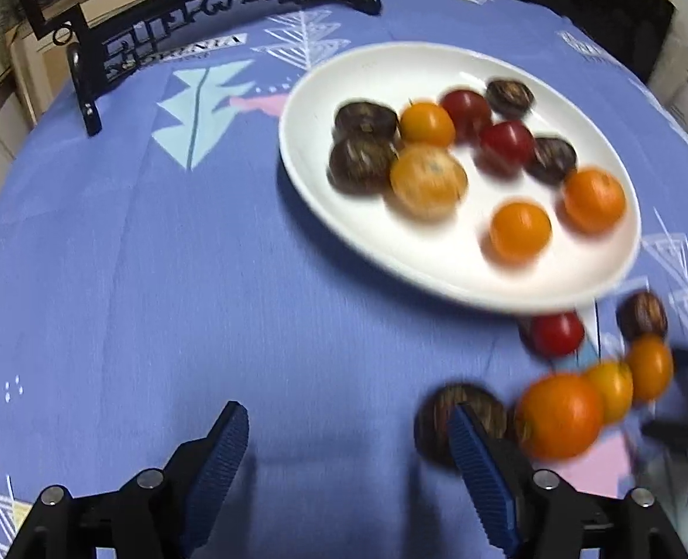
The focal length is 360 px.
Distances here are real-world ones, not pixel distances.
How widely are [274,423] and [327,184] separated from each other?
0.13 metres

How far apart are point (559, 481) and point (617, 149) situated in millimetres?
352

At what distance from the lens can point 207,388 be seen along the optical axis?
0.537ft

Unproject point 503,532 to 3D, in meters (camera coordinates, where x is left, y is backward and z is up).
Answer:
(-0.036, -0.060, -0.056)

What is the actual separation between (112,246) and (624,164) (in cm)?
43.8

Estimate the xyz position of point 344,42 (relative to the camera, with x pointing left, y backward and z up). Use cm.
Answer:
(0.0, -33.6, 26.4)

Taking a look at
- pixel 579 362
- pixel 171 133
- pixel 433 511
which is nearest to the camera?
pixel 433 511

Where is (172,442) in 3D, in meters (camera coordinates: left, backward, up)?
(0.085, -0.149, -0.078)

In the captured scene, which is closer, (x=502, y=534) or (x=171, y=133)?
(x=502, y=534)

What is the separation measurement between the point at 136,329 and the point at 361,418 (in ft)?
0.44

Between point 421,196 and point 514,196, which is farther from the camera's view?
point 514,196

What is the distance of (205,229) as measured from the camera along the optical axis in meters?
0.21

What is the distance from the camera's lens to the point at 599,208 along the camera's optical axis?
0.591ft

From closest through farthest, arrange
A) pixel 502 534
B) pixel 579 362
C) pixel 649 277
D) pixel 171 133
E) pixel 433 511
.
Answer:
pixel 502 534 < pixel 433 511 < pixel 579 362 < pixel 649 277 < pixel 171 133

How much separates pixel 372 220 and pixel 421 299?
0.05 m

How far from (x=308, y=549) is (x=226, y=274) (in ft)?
0.49

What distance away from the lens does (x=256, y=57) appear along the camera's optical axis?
0.32 m

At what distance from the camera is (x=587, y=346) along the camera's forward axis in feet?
0.58

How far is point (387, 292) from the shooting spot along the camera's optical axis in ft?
0.62

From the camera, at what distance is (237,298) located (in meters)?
0.19

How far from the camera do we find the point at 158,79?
12.07 inches

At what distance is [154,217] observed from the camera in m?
0.22
